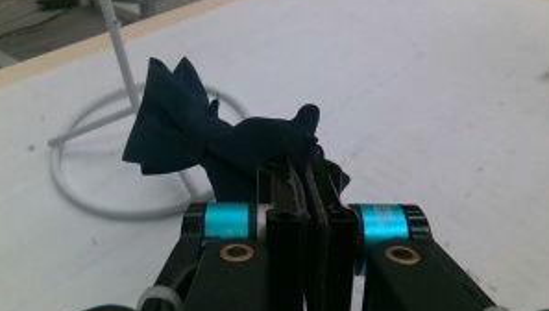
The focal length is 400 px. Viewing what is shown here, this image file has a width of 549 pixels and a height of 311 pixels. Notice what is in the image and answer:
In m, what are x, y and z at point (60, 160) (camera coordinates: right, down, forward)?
(-0.144, 0.003, 0.263)

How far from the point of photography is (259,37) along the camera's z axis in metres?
0.386

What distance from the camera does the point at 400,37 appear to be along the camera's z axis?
15.34 inches

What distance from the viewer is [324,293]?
0.084m

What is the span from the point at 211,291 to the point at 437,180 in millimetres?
225

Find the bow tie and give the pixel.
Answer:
(220, 137)

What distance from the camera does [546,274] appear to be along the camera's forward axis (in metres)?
0.210

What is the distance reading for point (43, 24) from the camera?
1.800 metres

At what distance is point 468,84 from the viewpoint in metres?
0.335

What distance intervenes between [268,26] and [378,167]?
0.207 meters

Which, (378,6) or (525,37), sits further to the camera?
(378,6)

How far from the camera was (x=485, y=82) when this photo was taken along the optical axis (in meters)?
0.337

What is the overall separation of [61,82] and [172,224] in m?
0.186

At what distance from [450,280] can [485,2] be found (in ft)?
1.555

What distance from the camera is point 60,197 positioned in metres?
0.239

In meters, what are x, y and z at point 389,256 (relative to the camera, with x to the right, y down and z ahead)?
(0.020, 0.018, 0.071)

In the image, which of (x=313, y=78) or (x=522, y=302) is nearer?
(x=522, y=302)

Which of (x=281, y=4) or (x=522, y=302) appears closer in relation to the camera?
(x=522, y=302)
